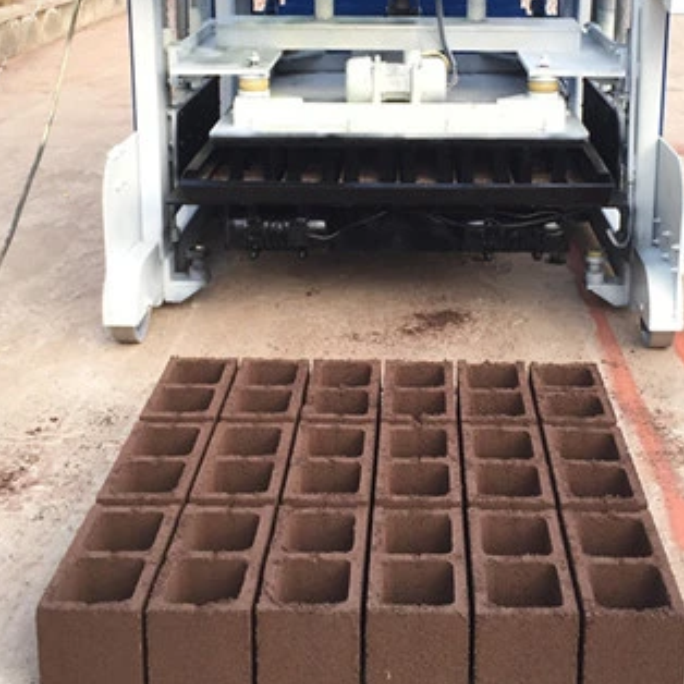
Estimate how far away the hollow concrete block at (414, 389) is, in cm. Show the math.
Endpoints: (381, 392), (455, 392)
Real size ≈ 23.3 cm
Apparent size = 455 - 381 = 74 px
Focal length ≈ 1170 px
Distance from the camera = focal length · real size / apparent size = 1170 · 23.3 / 74 = 368.4 cm
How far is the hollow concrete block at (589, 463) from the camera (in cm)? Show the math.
Endpoints: (543, 428), (644, 508)
Real size ≈ 35.7 cm
Apparent size = √((644 - 543)² + (508 - 428)²) = 129 px
Distance from the camera = focal length · real size / apparent size = 1170 · 35.7 / 129 = 323.8 cm
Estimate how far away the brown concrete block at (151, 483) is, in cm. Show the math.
Endpoints: (104, 482), (191, 482)
Real size ≈ 23.6 cm
Apparent size = 191 - 104 = 87 px
Distance from the camera = focal length · real size / apparent size = 1170 · 23.6 / 87 = 317.4 cm
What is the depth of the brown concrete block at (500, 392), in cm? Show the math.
Endpoints: (459, 392), (530, 392)
Real size ≈ 22.5 cm
Apparent size = 530 - 459 = 71 px
Distance from the camera = focal length · real size / apparent size = 1170 · 22.5 / 71 = 370.8 cm
